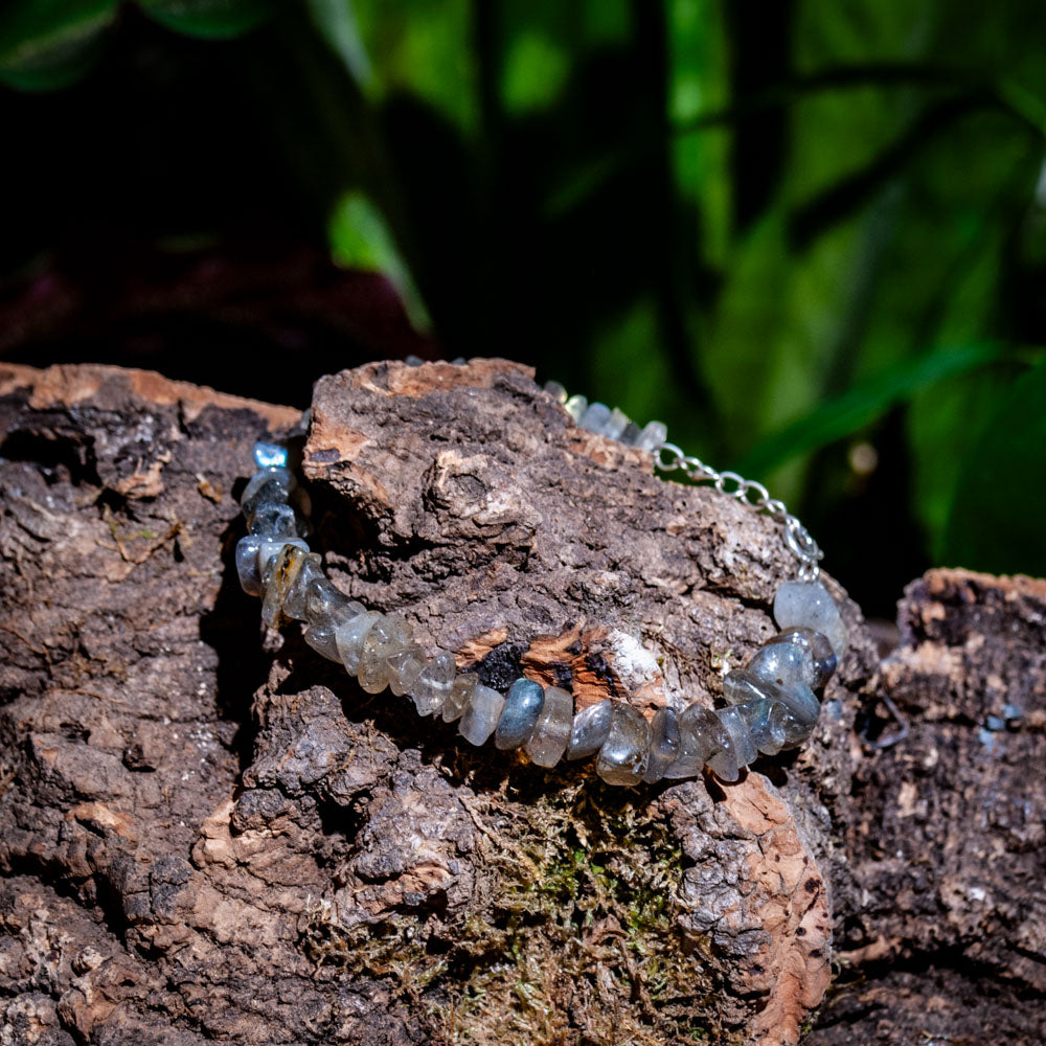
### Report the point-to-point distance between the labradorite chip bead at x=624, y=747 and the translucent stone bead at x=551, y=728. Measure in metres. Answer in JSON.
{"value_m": 0.008}

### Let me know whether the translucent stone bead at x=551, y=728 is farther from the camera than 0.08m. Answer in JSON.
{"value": true}

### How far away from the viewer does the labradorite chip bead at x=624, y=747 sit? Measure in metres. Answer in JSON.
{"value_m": 0.148}

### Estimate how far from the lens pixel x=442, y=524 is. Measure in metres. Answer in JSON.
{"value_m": 0.152}

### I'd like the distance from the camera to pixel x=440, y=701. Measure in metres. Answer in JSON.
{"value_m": 0.150}

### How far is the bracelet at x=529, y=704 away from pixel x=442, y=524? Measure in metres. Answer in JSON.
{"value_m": 0.021}

